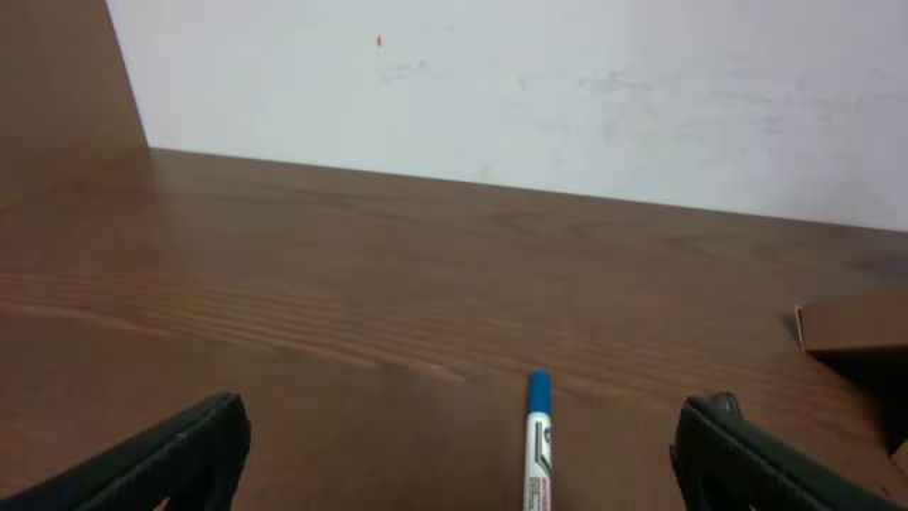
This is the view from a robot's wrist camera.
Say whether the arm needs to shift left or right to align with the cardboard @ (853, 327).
Right, that's it.
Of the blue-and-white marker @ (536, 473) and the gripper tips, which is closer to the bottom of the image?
The blue-and-white marker @ (536, 473) is closer to the bottom edge than the gripper tips.
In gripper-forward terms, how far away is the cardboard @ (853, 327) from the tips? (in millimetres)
Looks like 197 millimetres.
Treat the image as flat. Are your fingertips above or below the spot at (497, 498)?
In the image, the fingertips are above the spot at (497, 498).
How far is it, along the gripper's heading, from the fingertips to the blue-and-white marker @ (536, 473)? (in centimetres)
10.1 centimetres forward.
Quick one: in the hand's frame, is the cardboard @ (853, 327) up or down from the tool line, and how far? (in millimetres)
For the arm to point straight at the cardboard @ (853, 327), its up/down shift in the gripper frame is 114 millimetres down.
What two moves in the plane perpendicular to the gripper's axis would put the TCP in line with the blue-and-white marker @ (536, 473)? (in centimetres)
Move 4.3 centimetres to the right and 14.3 centimetres down.
